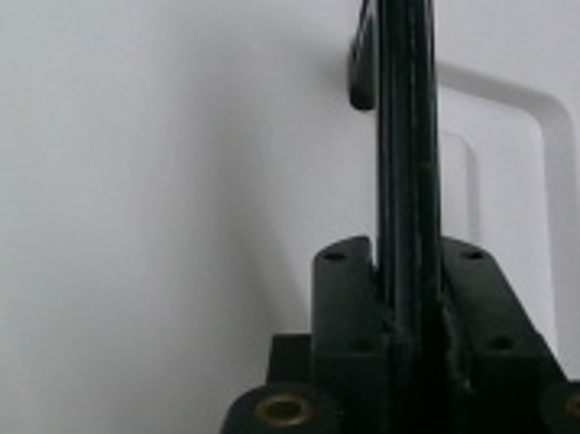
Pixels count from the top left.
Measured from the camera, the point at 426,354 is 8.6 cm away.
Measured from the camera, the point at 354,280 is 9.4 cm away.
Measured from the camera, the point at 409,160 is 9.5 cm away.
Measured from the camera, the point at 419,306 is 8.8 cm away.
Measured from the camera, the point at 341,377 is 7.6 cm away.
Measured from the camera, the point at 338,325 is 8.3 cm away.
